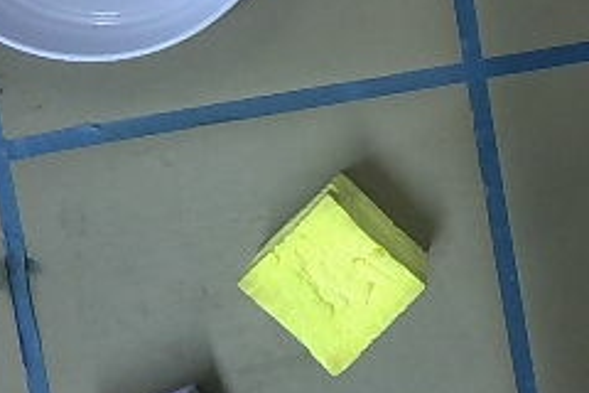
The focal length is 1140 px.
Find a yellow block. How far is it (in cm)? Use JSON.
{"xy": [339, 271], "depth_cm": 51.0}
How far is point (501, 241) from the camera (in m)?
0.569
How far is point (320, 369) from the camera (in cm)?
57.1
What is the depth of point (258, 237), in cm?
56.7
